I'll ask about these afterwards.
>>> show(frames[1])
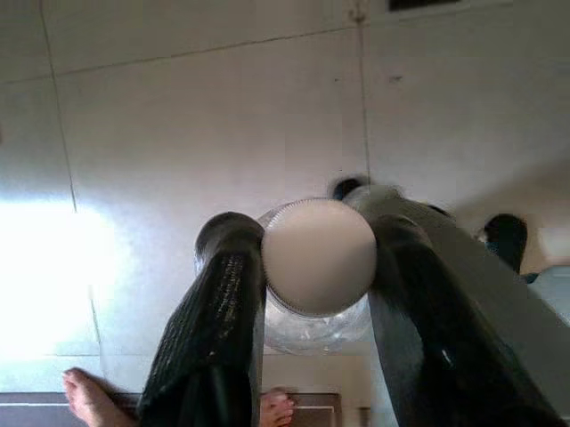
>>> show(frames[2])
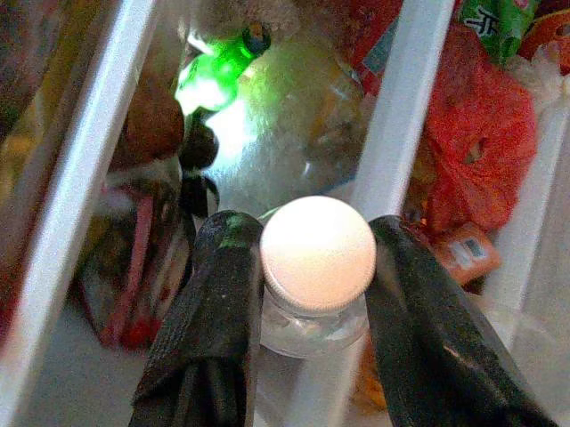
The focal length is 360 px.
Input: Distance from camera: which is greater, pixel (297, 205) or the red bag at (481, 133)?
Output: the red bag at (481, 133)
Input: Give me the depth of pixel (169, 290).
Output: ~44.9 centimeters
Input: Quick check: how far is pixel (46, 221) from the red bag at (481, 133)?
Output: ~32.8 centimeters
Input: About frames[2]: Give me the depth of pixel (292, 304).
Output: ~8.2 centimeters
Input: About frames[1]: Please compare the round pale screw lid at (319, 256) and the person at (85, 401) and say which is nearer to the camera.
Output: the round pale screw lid
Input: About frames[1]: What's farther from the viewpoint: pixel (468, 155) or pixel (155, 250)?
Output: pixel (155, 250)
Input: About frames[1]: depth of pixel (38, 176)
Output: ~71.6 centimeters
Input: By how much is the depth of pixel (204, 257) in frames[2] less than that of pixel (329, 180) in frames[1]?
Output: 54.7 centimeters
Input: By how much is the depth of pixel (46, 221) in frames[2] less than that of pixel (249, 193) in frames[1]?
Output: 51.2 centimeters
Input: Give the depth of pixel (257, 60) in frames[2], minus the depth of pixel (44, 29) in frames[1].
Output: -20.9 centimeters
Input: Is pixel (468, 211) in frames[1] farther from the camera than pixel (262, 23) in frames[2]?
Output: yep
